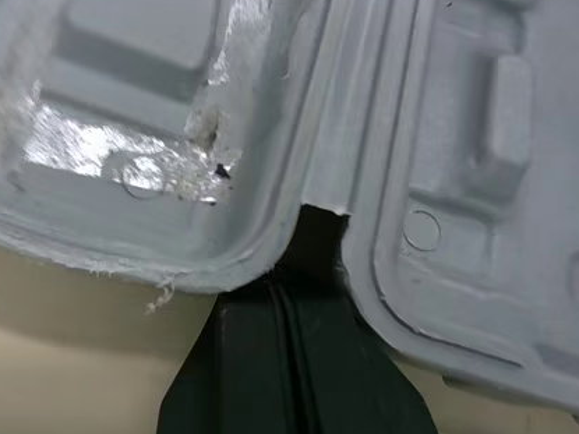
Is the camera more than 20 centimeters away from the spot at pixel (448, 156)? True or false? false
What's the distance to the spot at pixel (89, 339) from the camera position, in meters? 0.092 meters
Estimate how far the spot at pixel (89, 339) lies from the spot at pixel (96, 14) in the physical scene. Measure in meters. 0.058 meters
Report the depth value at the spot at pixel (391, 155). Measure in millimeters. 92 millimeters
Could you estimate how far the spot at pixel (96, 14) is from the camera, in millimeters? 96 millimeters
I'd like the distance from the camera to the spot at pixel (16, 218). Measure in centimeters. 7.3 centimeters
